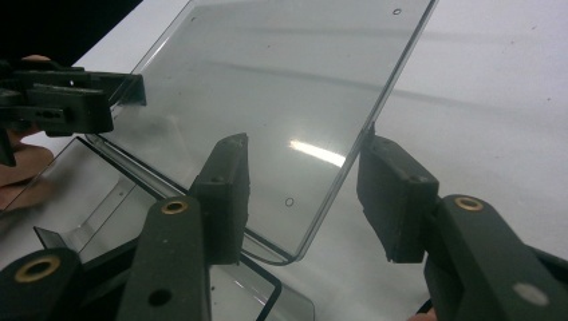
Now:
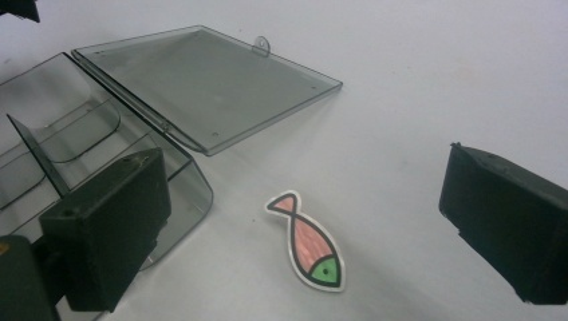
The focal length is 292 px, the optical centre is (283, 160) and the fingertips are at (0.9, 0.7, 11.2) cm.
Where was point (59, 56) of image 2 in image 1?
[73, 143]
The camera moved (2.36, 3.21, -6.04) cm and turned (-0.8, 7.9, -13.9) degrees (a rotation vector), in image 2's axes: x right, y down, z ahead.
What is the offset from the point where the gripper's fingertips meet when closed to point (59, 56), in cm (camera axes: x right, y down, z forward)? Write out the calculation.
Match in image 1: (73, 143)
Lens distortion: small
Without the rotation = (73, 143) rotated by (0.8, -7.9, 13.9) degrees = (17, 75)
Shift in x = 17 - 59 = -42 px
Pixels from centre = 17 - 283 = -266 px
Depth = (focal length × move right - pixels from centre × move ahead) / shift = (292 × 2.36 - (-266) × (-6.04)) / (-42) = (689.12 - 1606.64) / (-42) = -917.52 / (-42) = 21.8 cm
Right of the camera ≈ -16.9 cm
Down from the camera ≈ -7.9 cm
Offset = (right, down, depth) - fingertips = (-16.9, -7.9, 21.8) - (0.9, 0.7, 11.2) = (-17.8, -8.6, 10.6) cm
If I closed now, would that point be between the fingertips? no
